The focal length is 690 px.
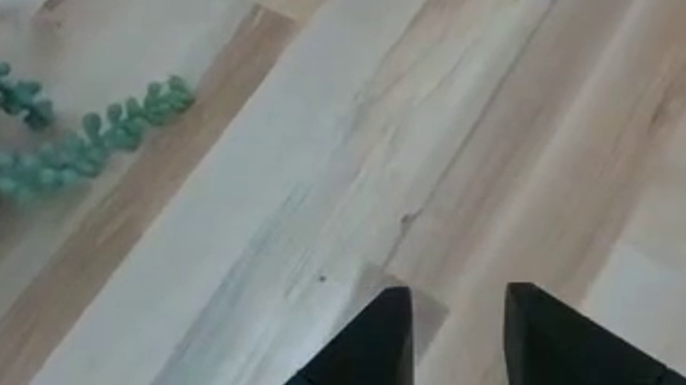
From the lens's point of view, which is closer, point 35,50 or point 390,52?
point 390,52

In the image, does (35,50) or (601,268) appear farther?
(35,50)

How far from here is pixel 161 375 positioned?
11.21 inches

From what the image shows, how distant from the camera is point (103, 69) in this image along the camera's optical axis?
0.35m

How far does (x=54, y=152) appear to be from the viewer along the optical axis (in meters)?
0.31

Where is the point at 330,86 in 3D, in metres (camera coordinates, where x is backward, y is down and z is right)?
(-0.326, -0.049, -0.005)

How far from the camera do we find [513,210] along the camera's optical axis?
11.32 inches

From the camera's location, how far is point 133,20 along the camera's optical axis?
1.179 ft

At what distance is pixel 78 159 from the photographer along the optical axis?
318mm

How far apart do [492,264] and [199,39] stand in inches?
7.15

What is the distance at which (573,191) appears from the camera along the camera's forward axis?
0.941ft

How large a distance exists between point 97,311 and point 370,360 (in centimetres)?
24.9

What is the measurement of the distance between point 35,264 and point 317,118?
0.14 m

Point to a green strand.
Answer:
(26, 163)

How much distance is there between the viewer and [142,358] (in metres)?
0.29

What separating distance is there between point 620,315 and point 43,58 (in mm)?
299

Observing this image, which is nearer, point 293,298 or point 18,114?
point 293,298

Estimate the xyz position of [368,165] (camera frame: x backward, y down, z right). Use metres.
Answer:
(-0.307, -0.012, 0.012)
